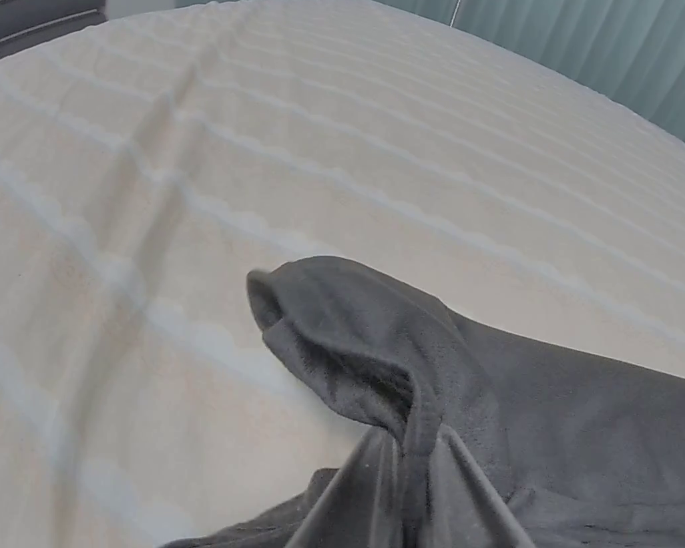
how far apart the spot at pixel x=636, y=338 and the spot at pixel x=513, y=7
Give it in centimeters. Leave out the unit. 149.9
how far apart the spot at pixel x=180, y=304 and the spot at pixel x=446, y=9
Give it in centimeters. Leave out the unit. 160.1
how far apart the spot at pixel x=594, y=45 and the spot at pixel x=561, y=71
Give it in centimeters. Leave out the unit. 18.6
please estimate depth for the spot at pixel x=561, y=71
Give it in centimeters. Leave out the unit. 113.1
